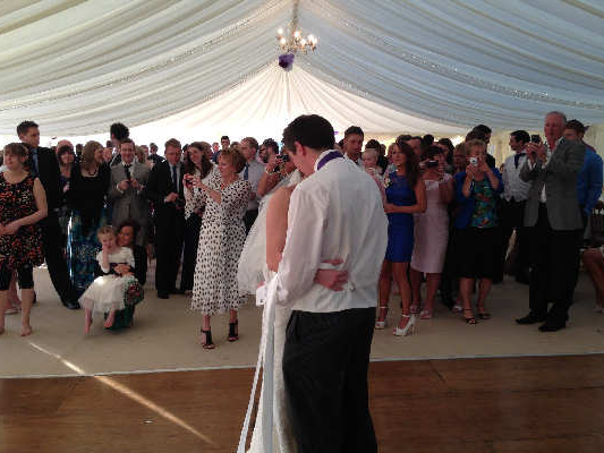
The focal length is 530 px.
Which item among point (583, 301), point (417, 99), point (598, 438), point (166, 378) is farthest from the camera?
point (417, 99)

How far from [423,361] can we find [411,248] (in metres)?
1.13

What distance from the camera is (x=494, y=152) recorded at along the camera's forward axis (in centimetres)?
1579

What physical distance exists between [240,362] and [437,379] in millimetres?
1361

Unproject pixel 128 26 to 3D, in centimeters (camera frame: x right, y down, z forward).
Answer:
(-128, -148, 394)

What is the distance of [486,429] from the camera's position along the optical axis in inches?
110

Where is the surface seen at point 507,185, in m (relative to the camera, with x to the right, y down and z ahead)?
(2.31, -0.47, 5.96)

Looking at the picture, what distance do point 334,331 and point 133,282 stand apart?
10.2 feet

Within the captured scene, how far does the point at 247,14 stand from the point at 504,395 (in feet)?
13.9

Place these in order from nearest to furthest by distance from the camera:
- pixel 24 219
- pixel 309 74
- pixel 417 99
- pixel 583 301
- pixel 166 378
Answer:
1. pixel 166 378
2. pixel 24 219
3. pixel 583 301
4. pixel 417 99
5. pixel 309 74

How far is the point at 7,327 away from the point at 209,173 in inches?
86.1

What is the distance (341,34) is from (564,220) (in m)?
4.01

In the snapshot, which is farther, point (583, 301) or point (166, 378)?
point (583, 301)

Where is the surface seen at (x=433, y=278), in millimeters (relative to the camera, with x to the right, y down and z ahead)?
(1227, 481, 4938)

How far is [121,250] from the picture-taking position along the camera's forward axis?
4640 millimetres

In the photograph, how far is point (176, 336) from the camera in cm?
441

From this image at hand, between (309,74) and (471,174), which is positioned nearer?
(471,174)

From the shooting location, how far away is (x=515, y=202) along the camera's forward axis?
238 inches

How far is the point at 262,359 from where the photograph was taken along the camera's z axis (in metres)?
2.10

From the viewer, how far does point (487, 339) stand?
432 centimetres

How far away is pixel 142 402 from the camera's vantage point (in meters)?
3.13

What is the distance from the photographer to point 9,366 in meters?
3.74

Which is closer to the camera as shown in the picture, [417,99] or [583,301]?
[583,301]
